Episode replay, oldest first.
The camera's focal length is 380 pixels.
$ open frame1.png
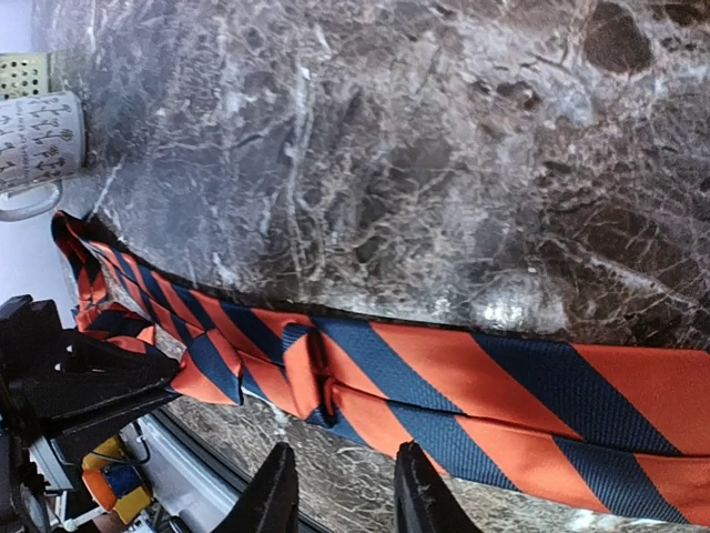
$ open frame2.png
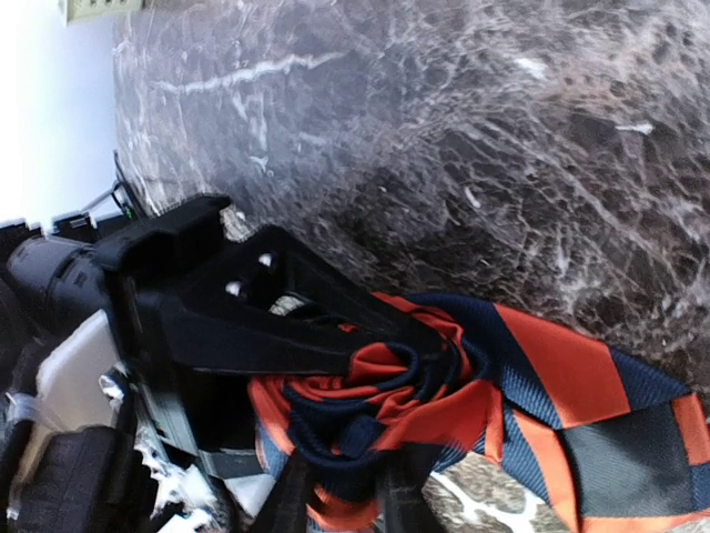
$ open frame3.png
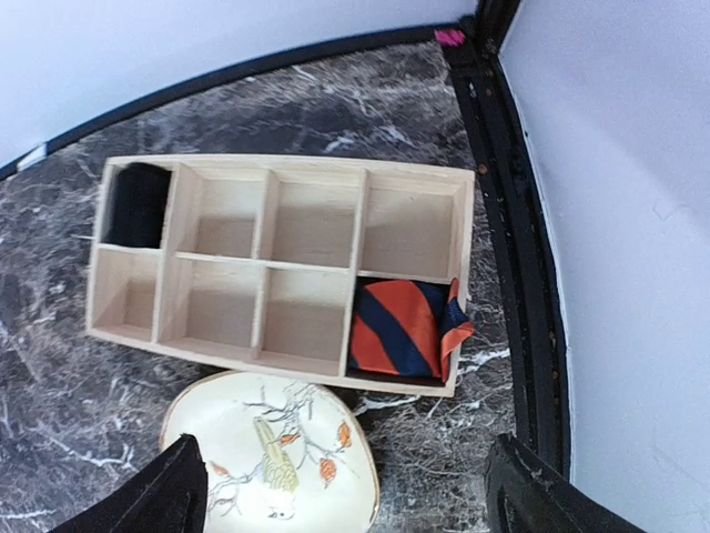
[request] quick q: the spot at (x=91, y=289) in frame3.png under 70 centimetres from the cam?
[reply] Yes
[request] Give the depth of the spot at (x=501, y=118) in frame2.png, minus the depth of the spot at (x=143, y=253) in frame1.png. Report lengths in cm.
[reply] -16.0
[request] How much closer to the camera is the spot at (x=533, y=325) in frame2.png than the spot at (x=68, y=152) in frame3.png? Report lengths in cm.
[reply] 26.3
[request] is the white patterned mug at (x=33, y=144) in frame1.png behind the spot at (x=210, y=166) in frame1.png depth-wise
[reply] Yes
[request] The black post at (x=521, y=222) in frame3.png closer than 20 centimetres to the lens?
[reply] No
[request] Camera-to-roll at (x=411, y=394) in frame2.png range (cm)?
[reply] 9.4
